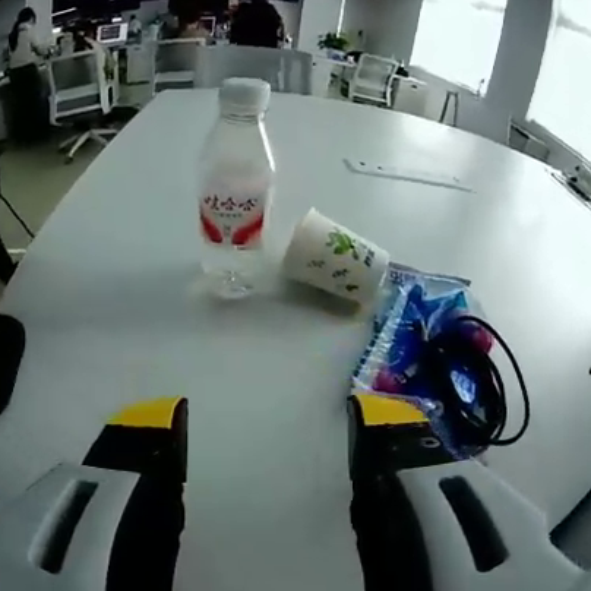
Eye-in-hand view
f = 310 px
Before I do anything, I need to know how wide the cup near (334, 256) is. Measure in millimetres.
56 millimetres

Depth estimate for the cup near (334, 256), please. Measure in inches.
9.7 inches

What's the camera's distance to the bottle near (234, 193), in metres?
0.195 metres

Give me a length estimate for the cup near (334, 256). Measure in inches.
3.2 inches

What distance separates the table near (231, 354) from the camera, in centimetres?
22.7 centimetres

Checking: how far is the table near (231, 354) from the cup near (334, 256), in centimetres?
11.2 centimetres

